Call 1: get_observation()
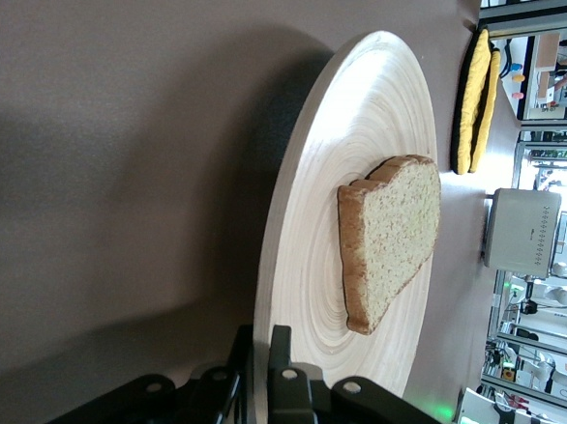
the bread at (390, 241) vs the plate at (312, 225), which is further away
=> The bread
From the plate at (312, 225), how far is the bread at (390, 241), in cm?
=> 8.9 centimetres
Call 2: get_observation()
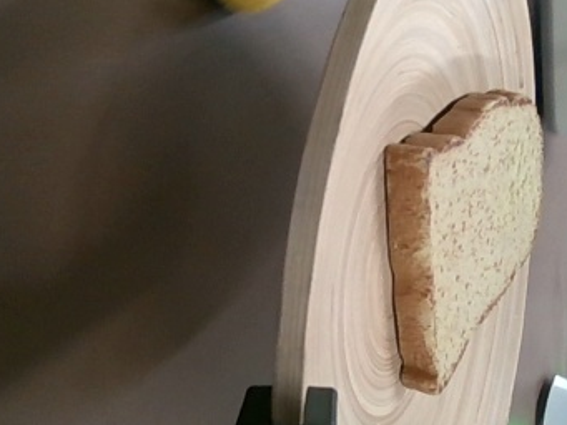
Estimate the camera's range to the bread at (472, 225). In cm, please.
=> 27.1 centimetres
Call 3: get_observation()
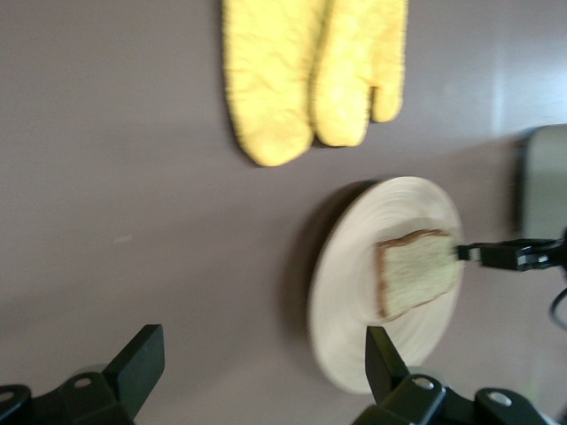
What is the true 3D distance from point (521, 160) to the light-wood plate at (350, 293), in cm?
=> 51.8 centimetres
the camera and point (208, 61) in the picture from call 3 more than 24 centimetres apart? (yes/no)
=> Yes
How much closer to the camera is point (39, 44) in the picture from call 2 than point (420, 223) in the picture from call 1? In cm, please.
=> 10.9 centimetres
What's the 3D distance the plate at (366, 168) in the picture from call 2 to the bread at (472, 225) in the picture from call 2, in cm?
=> 7.4 centimetres
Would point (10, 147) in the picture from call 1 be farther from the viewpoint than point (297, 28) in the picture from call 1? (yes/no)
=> No
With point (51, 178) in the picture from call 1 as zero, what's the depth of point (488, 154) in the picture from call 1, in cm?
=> 84.4 centimetres
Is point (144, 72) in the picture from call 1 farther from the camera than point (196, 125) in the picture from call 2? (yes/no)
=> No
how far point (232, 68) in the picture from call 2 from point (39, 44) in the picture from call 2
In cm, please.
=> 10.2 centimetres
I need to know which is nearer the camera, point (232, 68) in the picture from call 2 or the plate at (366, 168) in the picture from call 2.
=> The plate at (366, 168) in the picture from call 2
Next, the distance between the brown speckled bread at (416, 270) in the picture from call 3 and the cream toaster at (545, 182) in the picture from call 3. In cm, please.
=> 38.3 centimetres
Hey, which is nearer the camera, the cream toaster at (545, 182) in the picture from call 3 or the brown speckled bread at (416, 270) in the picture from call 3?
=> The brown speckled bread
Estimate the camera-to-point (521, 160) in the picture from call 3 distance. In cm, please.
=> 70.4 centimetres
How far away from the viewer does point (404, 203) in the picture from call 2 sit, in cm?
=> 23.9 centimetres
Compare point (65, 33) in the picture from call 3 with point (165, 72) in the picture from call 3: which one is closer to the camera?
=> Point (65, 33) in the picture from call 3
